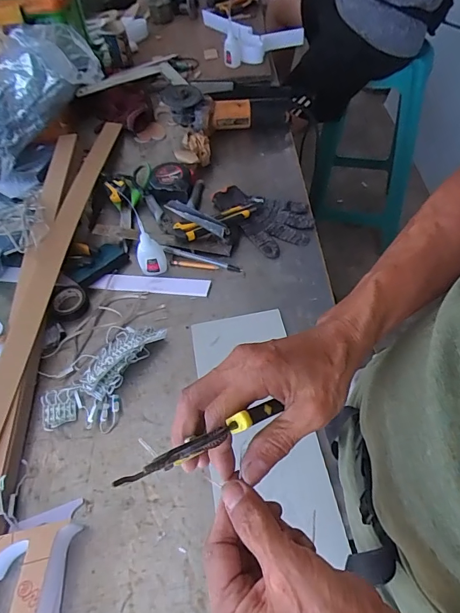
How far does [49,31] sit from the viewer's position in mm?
744

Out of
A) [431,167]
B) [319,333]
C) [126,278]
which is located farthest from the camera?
[431,167]

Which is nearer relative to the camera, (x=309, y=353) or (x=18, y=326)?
(x=309, y=353)

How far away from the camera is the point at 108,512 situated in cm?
48.3

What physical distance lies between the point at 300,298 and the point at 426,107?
1.29m

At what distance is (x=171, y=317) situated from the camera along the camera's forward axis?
0.64 m

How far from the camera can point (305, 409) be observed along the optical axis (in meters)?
0.27

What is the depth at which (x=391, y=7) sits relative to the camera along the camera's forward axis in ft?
3.36

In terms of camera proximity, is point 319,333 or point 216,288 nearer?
point 319,333

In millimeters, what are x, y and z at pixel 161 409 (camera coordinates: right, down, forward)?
(-93, 140, 555)

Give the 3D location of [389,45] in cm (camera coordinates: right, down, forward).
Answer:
(42.3, -69.4, 108.5)

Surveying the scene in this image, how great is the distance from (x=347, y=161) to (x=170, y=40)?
2.916ft

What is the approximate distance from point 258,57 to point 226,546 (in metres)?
1.16

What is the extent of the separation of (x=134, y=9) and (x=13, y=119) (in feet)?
2.69

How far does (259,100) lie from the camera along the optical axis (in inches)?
35.04

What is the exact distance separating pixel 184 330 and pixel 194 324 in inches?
0.71

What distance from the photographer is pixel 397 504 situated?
10.91 inches

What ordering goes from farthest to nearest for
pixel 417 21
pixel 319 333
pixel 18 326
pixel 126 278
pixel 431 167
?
1. pixel 431 167
2. pixel 417 21
3. pixel 126 278
4. pixel 18 326
5. pixel 319 333

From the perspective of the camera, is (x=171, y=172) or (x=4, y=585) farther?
(x=171, y=172)

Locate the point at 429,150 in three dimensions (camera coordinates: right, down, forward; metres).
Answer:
(0.781, -0.611, 1.599)

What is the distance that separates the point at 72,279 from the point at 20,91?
381 mm

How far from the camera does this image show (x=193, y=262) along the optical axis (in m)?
0.70

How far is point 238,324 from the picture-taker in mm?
624
